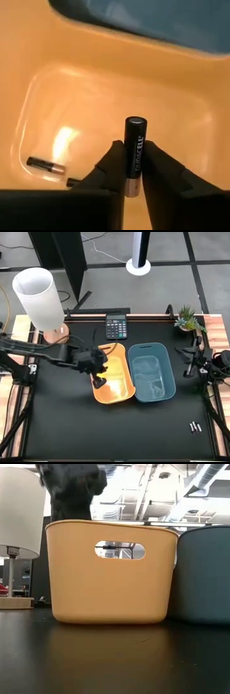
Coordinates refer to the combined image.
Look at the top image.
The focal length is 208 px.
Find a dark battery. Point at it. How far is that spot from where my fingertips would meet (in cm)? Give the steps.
Where the fingertips would meet: pixel (132, 153), depth ≈ 11.0 cm
Dark battery: pixel (135, 155), depth ≈ 9.4 cm
Ahead = object depth - fingertip depth = 9.4 - 11.0 = -1.6 cm
Right of the fingertips ≈ 0.0 cm
Down from the fingertips ≈ -0.2 cm
Straight-line distance = sqrt(ahead^2 + right^2 + down^2) = sqrt((-1.6)^2 + 0.0^2 + (-0.2)^2) = 1.6 cm
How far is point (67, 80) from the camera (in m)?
0.27
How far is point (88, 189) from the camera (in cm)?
6.0
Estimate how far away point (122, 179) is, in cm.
7.3
